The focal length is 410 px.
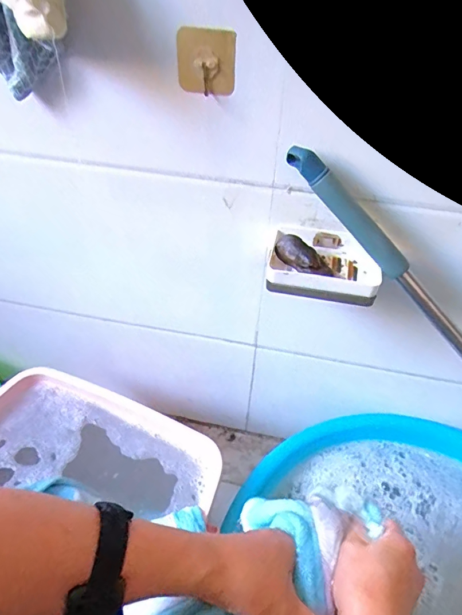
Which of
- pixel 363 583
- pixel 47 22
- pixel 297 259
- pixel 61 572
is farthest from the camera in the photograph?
pixel 297 259

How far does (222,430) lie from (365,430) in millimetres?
310

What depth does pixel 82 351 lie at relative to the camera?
0.854 meters

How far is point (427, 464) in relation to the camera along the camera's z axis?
726 mm

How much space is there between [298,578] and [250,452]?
554 mm

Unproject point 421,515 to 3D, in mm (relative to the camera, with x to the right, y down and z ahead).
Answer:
(309, 338, 668)

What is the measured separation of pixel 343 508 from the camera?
408mm

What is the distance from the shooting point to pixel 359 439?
0.746 metres

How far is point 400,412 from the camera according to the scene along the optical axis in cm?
77.2

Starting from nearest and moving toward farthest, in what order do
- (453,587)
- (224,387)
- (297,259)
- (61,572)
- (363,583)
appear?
1. (61,572)
2. (363,583)
3. (297,259)
4. (453,587)
5. (224,387)

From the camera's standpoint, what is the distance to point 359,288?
1.574 ft

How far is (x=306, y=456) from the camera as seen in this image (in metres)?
0.719

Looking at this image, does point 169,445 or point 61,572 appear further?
point 169,445

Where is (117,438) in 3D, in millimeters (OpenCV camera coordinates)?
(-188, 218, 684)

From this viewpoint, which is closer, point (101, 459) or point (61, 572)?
point (61, 572)

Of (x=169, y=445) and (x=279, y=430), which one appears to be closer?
(x=169, y=445)

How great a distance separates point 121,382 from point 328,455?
0.452 m

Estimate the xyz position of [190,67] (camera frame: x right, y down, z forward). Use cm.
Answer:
(-4.2, -25.3, 43.3)

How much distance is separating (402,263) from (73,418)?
1.875 feet

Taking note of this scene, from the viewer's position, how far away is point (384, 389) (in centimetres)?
73.6

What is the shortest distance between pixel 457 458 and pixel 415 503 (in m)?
0.126

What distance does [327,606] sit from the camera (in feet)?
1.086
